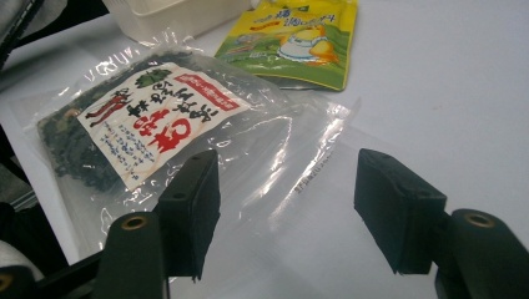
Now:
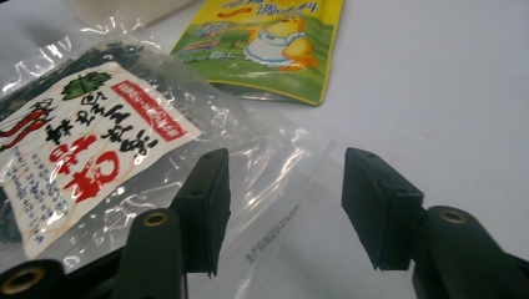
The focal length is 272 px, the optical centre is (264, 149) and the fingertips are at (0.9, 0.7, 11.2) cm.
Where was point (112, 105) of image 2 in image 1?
[179, 88]
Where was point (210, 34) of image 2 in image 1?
[246, 41]
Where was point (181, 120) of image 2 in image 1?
[234, 97]
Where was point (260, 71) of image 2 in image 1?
[291, 65]
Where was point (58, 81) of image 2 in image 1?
[130, 76]
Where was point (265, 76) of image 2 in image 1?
[296, 69]
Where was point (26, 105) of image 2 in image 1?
[108, 94]
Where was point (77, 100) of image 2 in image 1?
[149, 87]
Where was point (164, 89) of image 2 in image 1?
[217, 77]
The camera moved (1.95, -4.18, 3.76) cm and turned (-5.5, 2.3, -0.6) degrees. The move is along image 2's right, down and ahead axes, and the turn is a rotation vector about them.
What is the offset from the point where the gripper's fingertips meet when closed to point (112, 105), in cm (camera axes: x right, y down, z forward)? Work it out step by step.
In image 1: (179, 88)
Lens distortion: small
With the camera's turn undone = (179, 88) rotated by (5.5, -2.3, 0.6) degrees = (165, 58)
Shift in x = 165 − 112 = 53 px
Pixels from centre = 165 − 264 = -99 px
Depth = (focal length × move right − pixels from centre × move ahead) / shift = (272 × 1.95 − (-99) × 3.76) / 53 = (530.4 − (-372.24)) / 53 = 902.64 / 53 = 17.0 cm
Right of the camera = (x − centre x) × depth / focal length = (112 − 264) × 17.0 / 272 = -9.5 cm
Down from the camera = (y − centre y) × depth / focal length = (105 − 149) × 17.0 / 272 = -2.8 cm
From the fingertips = (right, down, depth) − fingertips = (-9.5, -2.8, 17.0) − (0.9, 0.7, 11.2) = (-10.4, -3.5, 5.8) cm
Would closing now pinch that exact spot? no
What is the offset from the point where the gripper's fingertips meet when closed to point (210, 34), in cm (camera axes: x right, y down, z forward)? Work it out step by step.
In image 1: (246, 41)
Lens distortion: small
With the camera's turn undone = (246, 41) rotated by (5.5, -2.3, 0.6) degrees = (235, 9)
Shift in x = 235 − 210 = 25 px
Pixels from centre = 235 − 264 = -29 px
Depth = (focal length × move right − pixels from centre × move ahead) / shift = (272 × 1.95 − (-29) × 3.76) / 25 = (530.4 − (-109.04)) / 25 = 639.44 / 25 = 25.6 cm
Right of the camera = (x − centre x) × depth / focal length = (210 − 264) × 25.6 / 272 = -5.1 cm
Down from the camera = (y − centre y) × depth / focal length = (34 − 149) × 25.6 / 272 = -10.8 cm
From the fingertips = (right, down, depth) − fingertips = (-5.1, -10.8, 25.6) − (0.9, 0.7, 11.2) = (-6.0, -11.5, 14.4) cm
Would closing now pinch that exact spot? no
